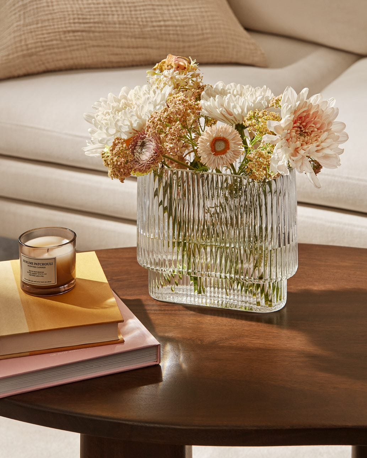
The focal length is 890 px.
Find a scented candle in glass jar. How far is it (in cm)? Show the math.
Pixel: (47, 261)
Opposite edges: (43, 295), (50, 227)
Size in the image = √((50 - 43)² + (295 - 227)²) = 68 px
True size ≈ 9.0 cm
Depth = focal length × true size / size in the image = 890 × 9.0 / 68 = 117.8 cm
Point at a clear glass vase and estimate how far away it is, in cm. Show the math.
Pixel: (217, 239)
Opposite edges: (137, 218), (297, 258)
Size in the image = √((297 - 137)² + (258 - 218)²) = 165 px
True size ≈ 22.5 cm
Depth = focal length × true size / size in the image = 890 × 22.5 / 165 = 121.4 cm
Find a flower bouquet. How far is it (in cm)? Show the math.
Pixel: (214, 181)
Opposite edges: (170, 54), (262, 311)
Size in the image = √((262 - 170)² + (311 - 54)²) = 273 px
True size ≈ 36.8 cm
Depth = focal length × true size / size in the image = 890 × 36.8 / 273 = 120.0 cm
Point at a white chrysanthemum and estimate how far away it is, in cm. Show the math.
Pixel: (306, 134)
Opposite edges: (301, 172), (308, 89)
Size in the image = √((308 - 301)² + (172 - 89)²) = 83 px
True size ≈ 10.4 cm
Depth = focal length × true size / size in the image = 890 × 10.4 / 83 = 111.5 cm
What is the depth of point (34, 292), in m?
1.171
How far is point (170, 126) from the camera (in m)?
1.170
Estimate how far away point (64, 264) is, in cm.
116.8
